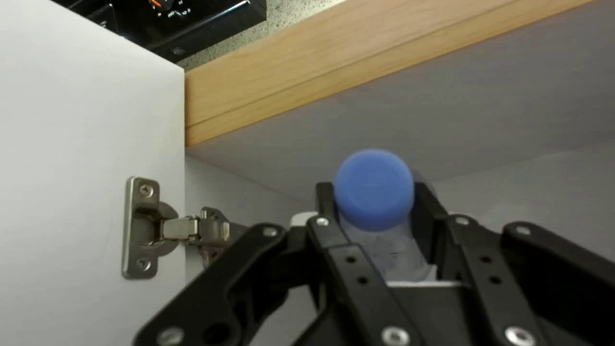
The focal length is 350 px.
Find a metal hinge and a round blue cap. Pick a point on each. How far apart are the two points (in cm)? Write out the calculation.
Metal hinge: at (156, 228), depth: about 23.1 cm
Round blue cap: at (375, 181), depth: about 16.1 cm
Difference in the image plane: about 13.4 cm
Depth difference = 23.1 - 16.1 = 7.0 cm
Straight-line distance = sqrt(difference in the image plane^2 + depth difference^2) = sqrt(13.4^2 + 7.0^2) = 15.1 cm
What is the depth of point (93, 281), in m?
0.18
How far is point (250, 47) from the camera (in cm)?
26.7
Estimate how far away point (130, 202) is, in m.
0.21
